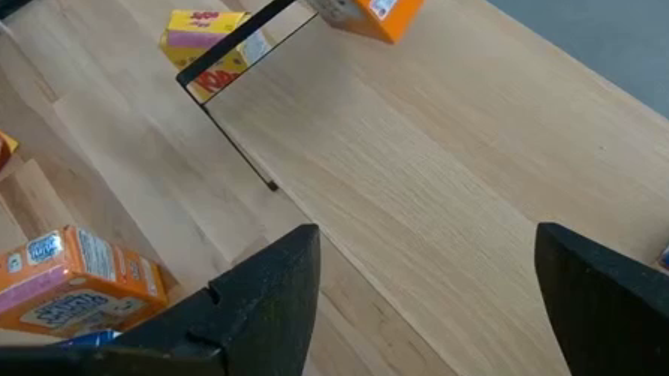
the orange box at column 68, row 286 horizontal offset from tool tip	22.9 centimetres to the left.
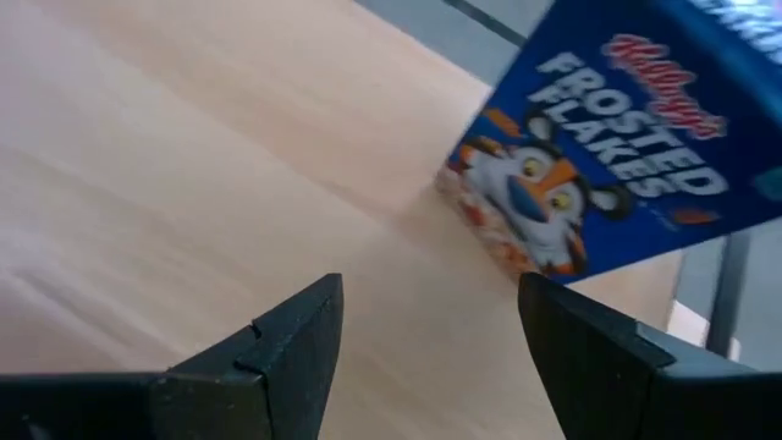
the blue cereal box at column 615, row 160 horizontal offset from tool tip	5.0 centimetres to the right.
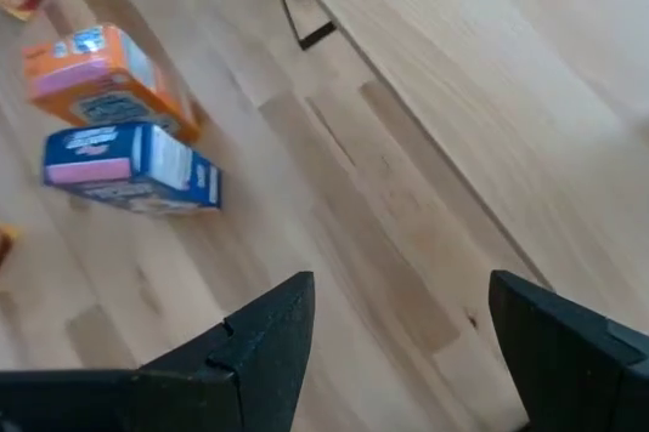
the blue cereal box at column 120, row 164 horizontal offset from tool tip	17.3 centimetres to the left.
